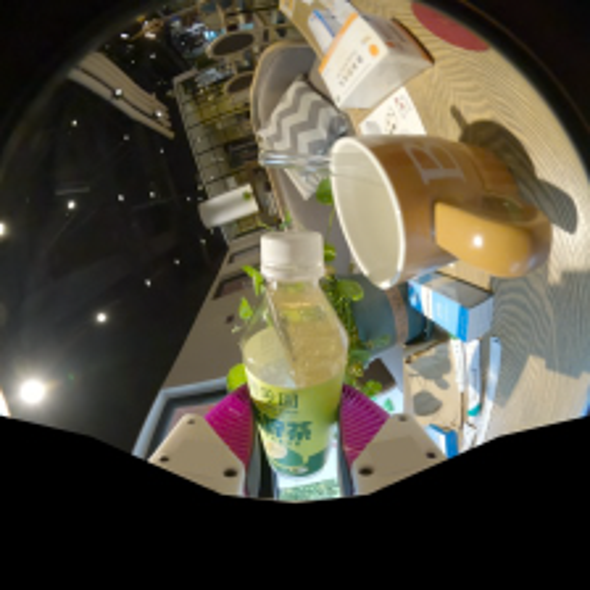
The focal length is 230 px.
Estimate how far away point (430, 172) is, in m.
0.077
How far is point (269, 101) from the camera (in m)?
0.858
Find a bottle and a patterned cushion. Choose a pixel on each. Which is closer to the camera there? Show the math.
Bottle: at (293, 346), depth ≈ 9.4 cm
Patterned cushion: at (301, 122), depth ≈ 79.0 cm
Compare the depths: 9.4 < 79.0
Closer: bottle
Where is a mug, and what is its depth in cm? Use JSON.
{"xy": [409, 206], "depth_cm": 7.9}
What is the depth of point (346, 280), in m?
0.293
